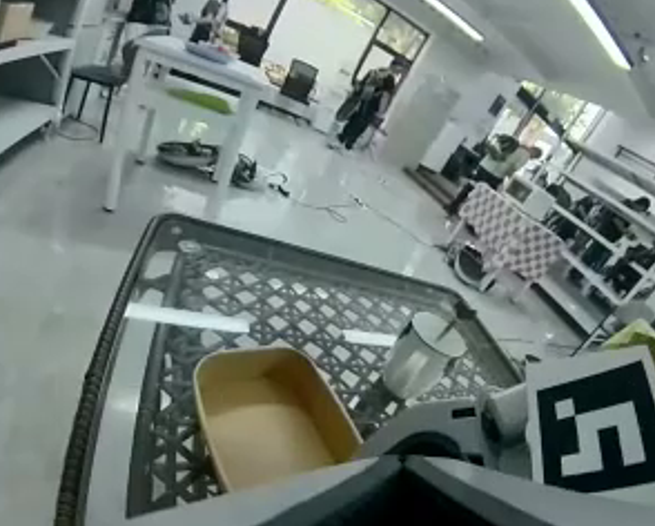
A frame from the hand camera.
Compare the depth of the container at (270, 415) and the surface at (186, 61). Which is farther?
the surface at (186, 61)
which one closer to camera, the surface at (509, 154) or the surface at (219, 444)?
the surface at (219, 444)
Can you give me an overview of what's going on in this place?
This is a bright indoor room with a shiny pale floor, seen at a tilt from a robot's or gripper's camera. In front is a glass-topped table with a woven lattice pattern, holding a few items. Farther back there are a white table, shelves, cables on the floor and some people near the windows.
Depth reading at the surface at (110, 353)?
28.8 centimetres
Give me the depth of the surface at (509, 400).
14.5 centimetres
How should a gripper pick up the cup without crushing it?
Gently, by its sides, keeping it upright.
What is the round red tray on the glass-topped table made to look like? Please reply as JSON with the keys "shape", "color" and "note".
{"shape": "rectangular with rounded corners", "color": "tan or yellowish brown", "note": "The tray is not round or red; it is an open, empty tan container."}
